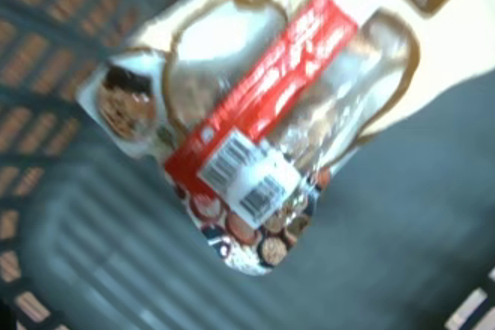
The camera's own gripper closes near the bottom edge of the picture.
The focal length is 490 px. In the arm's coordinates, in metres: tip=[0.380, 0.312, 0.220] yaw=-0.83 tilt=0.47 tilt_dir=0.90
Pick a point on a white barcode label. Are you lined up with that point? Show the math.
White barcode label: at (249, 173)
Going straight down, the gripper lands at: (285, 215)
Error right in the picture ≈ -0.019 m
Error up in the picture ≈ 0.023 m
Picture right, in the arm's axes = (cos(yaw), sin(yaw)) = (cos(-0.83), sin(-0.83)) = (0.675, -0.738)
Picture up, in the arm's axes = (-sin(yaw), cos(yaw)) = (0.738, 0.675)
Move = error right × picture right + error up × picture up = -0.019 × (0.675, -0.738) + 0.023 × (0.738, 0.675) = (0.004, 0.030) m
Target = tip + move = (0.380, 0.312) + (0.004, 0.030) = (0.384, 0.342) m
Distance to move = √(0.004² + 0.030²) = 0.030 m
Lined up (within 0.02 m)? 0.030 ≥ 0.02, so no
